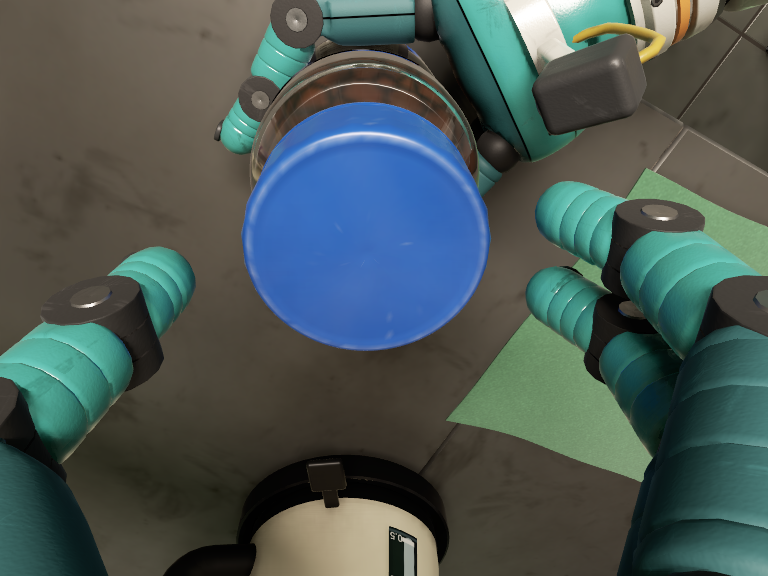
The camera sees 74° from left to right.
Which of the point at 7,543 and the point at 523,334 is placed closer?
the point at 7,543

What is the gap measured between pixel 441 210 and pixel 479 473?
355 mm

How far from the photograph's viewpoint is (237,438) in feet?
1.295

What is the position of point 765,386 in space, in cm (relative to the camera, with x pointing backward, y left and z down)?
(-5.7, -4.3, 1.1)

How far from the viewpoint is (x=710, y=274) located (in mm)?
80

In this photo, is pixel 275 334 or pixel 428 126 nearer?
pixel 428 126

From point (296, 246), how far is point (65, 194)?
0.230 meters

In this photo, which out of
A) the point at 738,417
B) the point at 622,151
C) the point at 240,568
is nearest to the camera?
the point at 738,417

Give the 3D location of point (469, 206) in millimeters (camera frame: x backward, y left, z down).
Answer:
(-125, -21, -20)

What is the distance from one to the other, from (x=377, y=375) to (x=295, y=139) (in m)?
0.264

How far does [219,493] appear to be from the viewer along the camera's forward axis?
42.7 centimetres

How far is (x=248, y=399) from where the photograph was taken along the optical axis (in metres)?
0.375

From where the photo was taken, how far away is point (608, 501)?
1.486ft

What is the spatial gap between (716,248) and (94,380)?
110 mm

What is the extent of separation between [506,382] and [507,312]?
6.1 centimetres

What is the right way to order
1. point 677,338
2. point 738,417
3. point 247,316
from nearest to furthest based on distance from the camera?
1. point 738,417
2. point 677,338
3. point 247,316

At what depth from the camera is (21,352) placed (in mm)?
86

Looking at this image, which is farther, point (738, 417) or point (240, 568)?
point (240, 568)

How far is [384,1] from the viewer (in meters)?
0.187

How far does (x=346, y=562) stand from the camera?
347 millimetres

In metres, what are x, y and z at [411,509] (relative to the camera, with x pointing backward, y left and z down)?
(-0.403, -0.022, 0.175)

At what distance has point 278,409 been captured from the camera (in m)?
0.381
